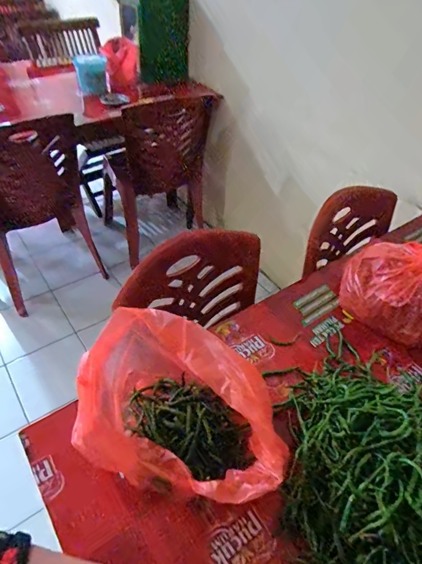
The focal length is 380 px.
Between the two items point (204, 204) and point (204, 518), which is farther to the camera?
point (204, 204)

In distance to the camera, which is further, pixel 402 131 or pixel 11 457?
pixel 402 131

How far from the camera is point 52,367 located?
5.570 ft

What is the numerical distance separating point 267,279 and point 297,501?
39.50 inches

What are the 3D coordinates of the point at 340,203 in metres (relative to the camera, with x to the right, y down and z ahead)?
(0.336, -0.203, 0.977)

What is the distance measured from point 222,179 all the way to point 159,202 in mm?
424

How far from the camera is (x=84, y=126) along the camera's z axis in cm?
157.1

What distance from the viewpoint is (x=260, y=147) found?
6.426ft

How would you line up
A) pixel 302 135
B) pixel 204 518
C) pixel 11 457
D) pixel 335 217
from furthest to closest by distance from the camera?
pixel 302 135 > pixel 11 457 > pixel 335 217 > pixel 204 518

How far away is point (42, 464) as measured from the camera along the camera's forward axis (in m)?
0.584

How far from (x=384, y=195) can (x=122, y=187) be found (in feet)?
4.927

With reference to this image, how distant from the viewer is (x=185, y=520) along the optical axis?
546mm

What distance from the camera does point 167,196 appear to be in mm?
2205

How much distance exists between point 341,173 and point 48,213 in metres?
1.464

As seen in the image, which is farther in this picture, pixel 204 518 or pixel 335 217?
pixel 335 217

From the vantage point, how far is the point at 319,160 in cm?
185.9

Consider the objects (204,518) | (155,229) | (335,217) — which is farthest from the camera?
(155,229)

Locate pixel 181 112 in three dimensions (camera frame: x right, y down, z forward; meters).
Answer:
(-0.125, -0.711, 1.585)

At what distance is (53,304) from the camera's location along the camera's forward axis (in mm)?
1852

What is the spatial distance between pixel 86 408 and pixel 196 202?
1.770 metres

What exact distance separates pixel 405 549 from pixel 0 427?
68.26 inches

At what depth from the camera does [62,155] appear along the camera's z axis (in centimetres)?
145.7

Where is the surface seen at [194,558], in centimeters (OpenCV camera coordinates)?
(-2.2, 38.2, 52.1)
